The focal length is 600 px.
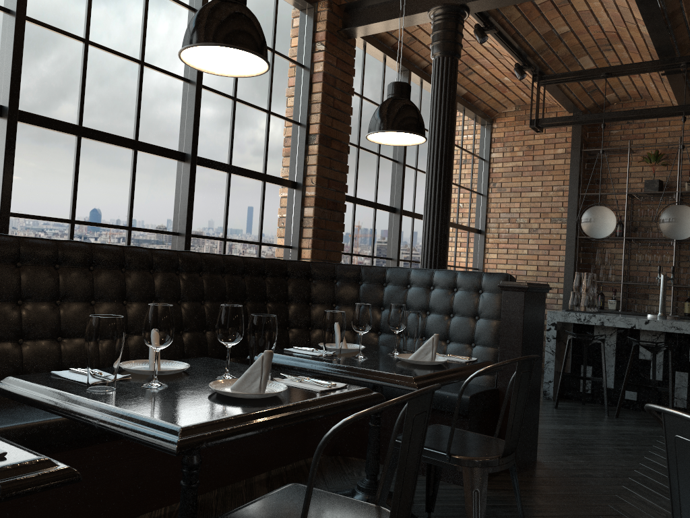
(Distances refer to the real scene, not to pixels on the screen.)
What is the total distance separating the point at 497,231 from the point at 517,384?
21.0 feet

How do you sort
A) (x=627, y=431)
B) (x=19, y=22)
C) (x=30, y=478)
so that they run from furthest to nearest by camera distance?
(x=627, y=431)
(x=19, y=22)
(x=30, y=478)

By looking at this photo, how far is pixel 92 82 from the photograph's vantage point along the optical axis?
11.8ft

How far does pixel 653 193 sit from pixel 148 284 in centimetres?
648

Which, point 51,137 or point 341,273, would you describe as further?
point 341,273

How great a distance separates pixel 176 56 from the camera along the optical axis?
13.5 feet

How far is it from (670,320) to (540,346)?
2460mm

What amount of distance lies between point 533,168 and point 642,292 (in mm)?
2148

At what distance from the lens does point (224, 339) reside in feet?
6.37

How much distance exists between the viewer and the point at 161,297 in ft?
10.9

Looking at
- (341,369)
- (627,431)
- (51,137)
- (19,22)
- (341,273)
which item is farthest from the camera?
(627,431)

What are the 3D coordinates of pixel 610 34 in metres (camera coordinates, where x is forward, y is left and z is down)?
(5.91, -2.63, -2.22)

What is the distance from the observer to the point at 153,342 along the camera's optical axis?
1.75 meters

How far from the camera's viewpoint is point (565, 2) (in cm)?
536

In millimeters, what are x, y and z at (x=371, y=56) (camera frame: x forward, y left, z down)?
(6099, -272, -2067)

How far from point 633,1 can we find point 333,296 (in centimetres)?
345

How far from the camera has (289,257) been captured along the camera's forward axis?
16.9 ft

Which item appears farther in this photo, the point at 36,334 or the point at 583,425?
the point at 583,425

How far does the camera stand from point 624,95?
777 cm

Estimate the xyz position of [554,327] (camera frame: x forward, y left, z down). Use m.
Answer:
(6.06, -2.12, 0.69)

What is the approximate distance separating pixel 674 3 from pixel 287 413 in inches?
201

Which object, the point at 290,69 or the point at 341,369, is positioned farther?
the point at 290,69

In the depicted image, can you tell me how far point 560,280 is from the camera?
7941 mm
